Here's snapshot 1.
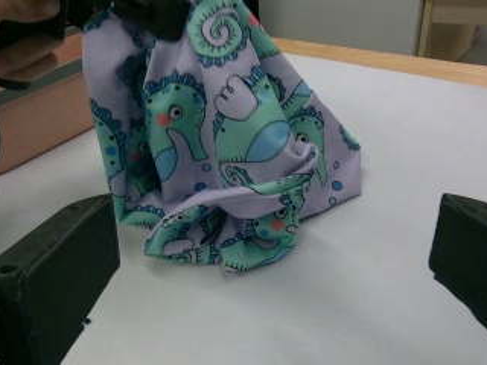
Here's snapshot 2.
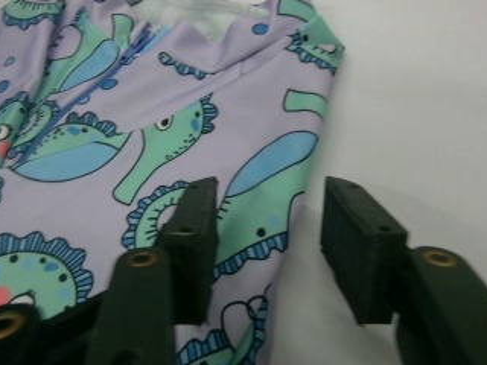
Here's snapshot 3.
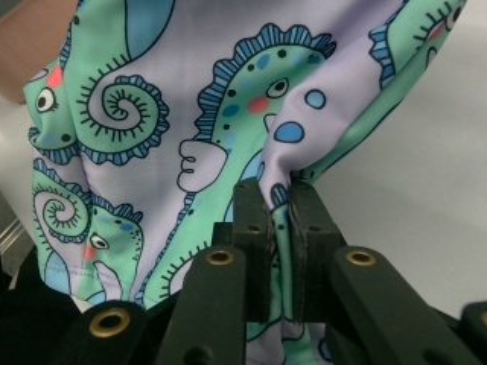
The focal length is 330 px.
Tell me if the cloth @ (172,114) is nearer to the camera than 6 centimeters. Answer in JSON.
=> {"value": false}
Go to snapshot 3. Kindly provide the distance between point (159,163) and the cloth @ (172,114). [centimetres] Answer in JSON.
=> {"value_cm": 2.3}
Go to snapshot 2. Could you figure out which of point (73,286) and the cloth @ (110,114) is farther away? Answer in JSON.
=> {"value": "cloth @ (110,114)"}
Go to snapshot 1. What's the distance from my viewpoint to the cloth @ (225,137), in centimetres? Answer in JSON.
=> {"value_cm": 18.6}
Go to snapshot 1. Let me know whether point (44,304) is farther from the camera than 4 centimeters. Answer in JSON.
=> {"value": true}
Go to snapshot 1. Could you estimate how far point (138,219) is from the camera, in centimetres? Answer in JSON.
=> {"value_cm": 23.0}
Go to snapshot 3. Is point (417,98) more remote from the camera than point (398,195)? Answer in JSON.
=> {"value": true}
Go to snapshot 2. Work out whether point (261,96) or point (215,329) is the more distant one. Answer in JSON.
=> {"value": "point (261,96)"}
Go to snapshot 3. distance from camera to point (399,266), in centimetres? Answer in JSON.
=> {"value_cm": 14.4}
